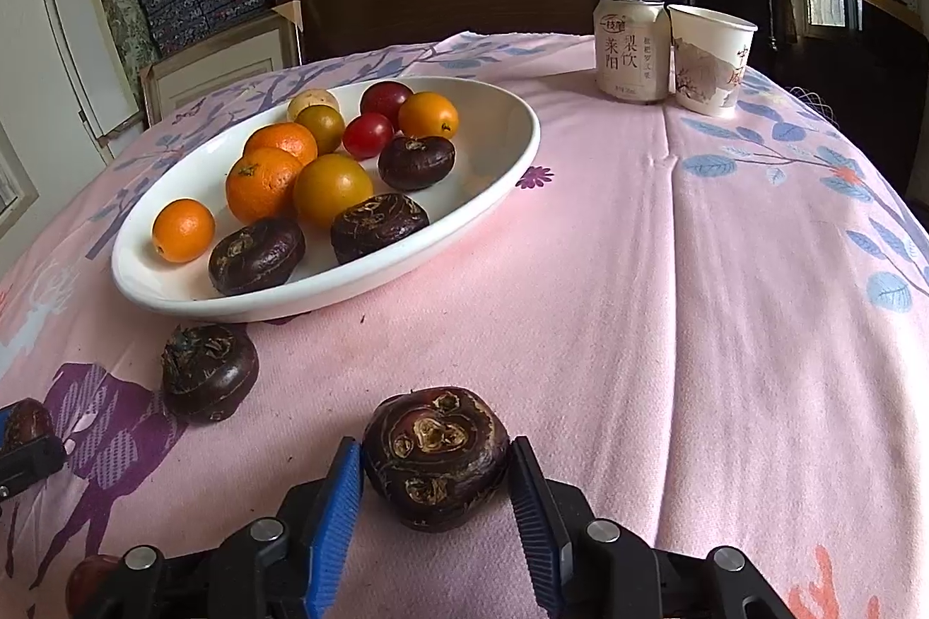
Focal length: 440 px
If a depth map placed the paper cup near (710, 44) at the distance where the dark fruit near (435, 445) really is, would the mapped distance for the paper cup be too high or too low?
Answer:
too low
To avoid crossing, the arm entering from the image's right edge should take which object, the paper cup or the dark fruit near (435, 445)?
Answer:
the paper cup
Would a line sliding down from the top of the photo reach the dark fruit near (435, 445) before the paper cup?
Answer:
no
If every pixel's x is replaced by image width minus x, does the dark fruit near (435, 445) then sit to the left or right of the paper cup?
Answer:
right
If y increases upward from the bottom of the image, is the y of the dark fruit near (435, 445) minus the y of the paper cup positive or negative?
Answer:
negative
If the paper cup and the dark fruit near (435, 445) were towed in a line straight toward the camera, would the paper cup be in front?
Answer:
no
